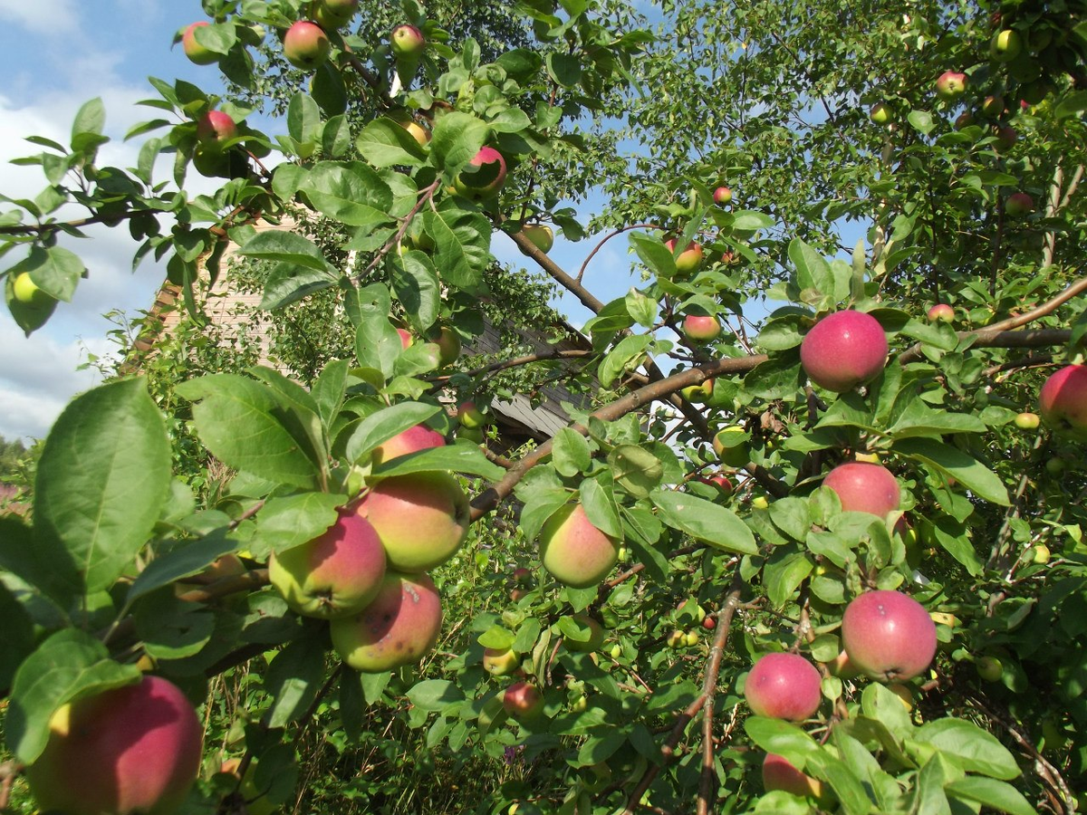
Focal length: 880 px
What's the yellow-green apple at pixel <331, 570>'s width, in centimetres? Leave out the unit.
5.6
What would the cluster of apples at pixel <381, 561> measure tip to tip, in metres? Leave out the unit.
0.131
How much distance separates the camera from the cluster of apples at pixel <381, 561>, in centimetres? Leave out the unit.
46.1
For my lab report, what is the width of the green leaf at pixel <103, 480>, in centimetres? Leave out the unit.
5.7
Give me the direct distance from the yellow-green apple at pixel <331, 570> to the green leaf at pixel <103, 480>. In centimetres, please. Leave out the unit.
11.2
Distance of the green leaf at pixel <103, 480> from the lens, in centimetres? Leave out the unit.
38.0
